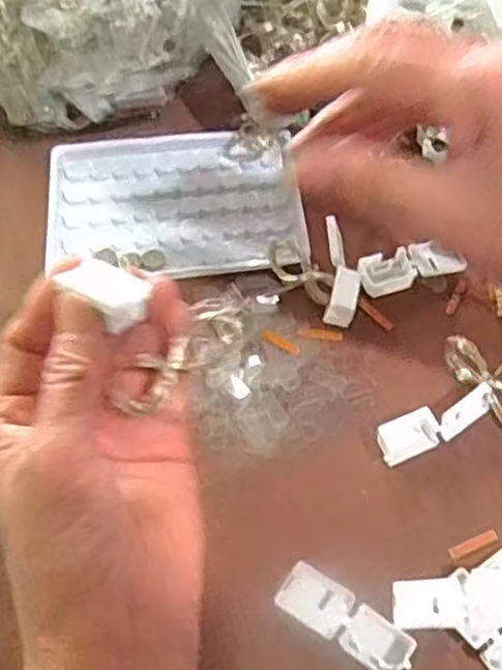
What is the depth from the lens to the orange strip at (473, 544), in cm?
31.4
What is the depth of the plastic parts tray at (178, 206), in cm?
39.3
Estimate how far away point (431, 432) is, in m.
0.326
